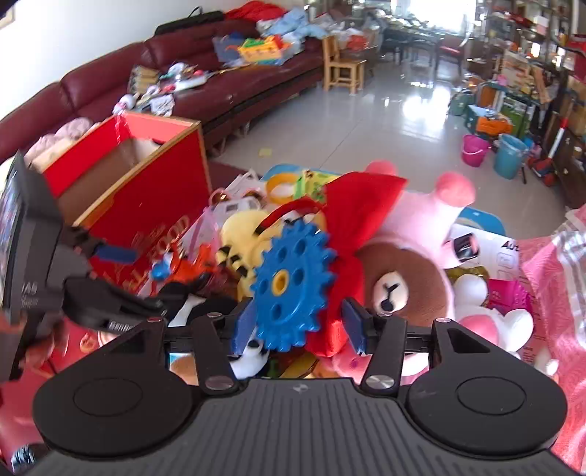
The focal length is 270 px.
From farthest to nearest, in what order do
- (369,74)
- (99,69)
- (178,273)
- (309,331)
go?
(369,74) → (99,69) → (178,273) → (309,331)

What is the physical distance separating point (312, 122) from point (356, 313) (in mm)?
2087

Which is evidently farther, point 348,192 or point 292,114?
point 292,114

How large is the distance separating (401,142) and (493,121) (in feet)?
2.947

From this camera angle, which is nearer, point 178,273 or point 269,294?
point 269,294

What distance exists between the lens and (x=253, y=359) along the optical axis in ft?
0.872

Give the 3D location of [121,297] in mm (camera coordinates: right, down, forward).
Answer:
(-144, 48, 182)

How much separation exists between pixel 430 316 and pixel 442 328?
0.148 meters

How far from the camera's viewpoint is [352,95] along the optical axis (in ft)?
8.019

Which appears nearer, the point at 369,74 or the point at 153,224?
the point at 153,224

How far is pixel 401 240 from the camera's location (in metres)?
0.252

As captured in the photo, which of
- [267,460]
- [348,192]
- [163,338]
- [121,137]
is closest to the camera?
[267,460]

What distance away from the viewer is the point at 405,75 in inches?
125.03

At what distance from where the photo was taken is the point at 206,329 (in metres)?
0.083

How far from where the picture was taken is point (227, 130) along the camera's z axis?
163.7 centimetres

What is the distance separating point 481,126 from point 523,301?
2021 millimetres

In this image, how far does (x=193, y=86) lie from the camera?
4.921 ft

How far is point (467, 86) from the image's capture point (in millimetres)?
2041

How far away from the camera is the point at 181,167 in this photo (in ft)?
1.466

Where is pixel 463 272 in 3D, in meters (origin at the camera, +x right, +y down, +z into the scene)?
(0.267, 0.057, 0.391)

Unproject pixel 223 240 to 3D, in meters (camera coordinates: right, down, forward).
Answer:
(-0.111, 0.003, 0.385)

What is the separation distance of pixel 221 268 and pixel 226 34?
97.52 inches

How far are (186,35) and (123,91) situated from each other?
2.475 feet
